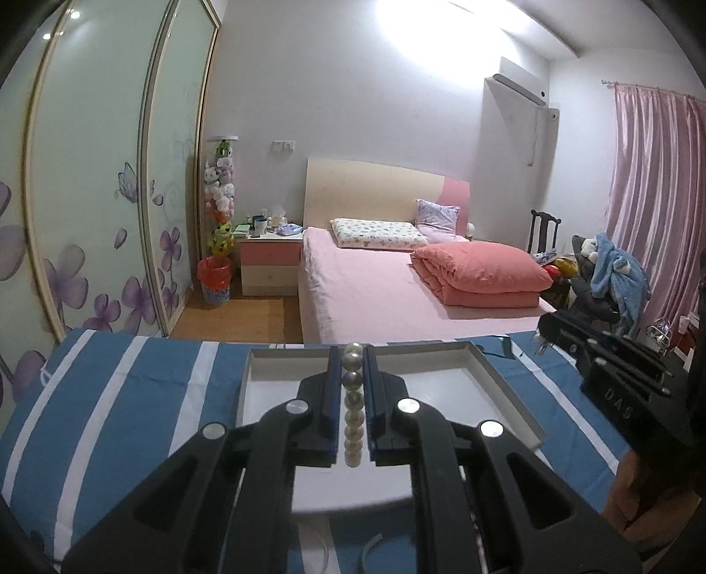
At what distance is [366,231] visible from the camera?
1.875m

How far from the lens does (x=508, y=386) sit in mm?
297

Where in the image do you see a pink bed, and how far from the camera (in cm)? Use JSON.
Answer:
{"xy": [397, 287], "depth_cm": 136.4}

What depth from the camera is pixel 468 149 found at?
2147mm

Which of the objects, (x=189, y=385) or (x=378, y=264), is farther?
(x=378, y=264)

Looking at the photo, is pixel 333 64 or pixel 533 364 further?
pixel 333 64

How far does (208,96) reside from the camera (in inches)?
59.40

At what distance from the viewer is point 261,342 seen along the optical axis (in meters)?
1.516

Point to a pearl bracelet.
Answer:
[353,411]

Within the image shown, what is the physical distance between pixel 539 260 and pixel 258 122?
2658 millimetres

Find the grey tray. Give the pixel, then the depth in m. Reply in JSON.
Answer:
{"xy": [508, 389], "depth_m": 0.297}

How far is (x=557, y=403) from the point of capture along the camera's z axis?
0.304 m

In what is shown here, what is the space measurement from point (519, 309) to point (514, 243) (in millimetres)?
1792

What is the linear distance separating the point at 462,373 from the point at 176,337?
163.8 cm

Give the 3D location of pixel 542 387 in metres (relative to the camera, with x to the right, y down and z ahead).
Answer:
(0.312, 0.162, 0.341)

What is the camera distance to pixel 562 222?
7.190 feet

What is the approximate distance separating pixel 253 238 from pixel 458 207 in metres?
1.775

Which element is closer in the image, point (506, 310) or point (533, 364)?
point (533, 364)

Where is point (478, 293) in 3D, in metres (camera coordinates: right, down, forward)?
(0.609, 0.029, 1.210)

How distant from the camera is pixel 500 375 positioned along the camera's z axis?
1.040 ft
